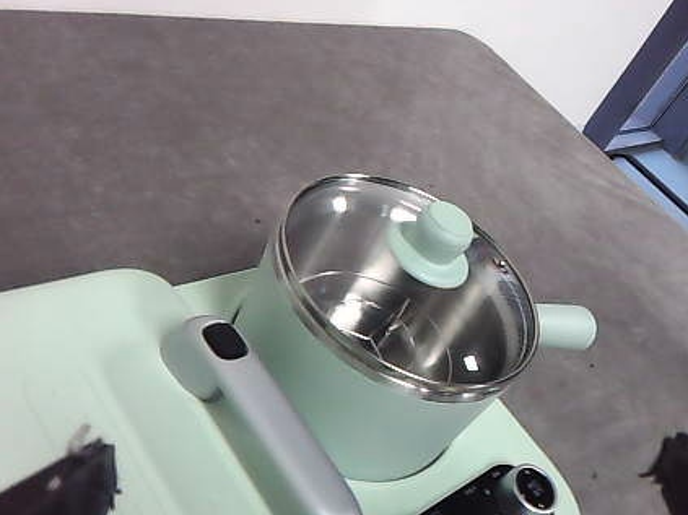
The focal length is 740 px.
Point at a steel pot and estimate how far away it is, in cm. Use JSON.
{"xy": [353, 354], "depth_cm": 35.0}
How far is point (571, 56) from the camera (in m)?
1.400
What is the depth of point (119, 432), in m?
0.328
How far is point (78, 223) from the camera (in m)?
0.519
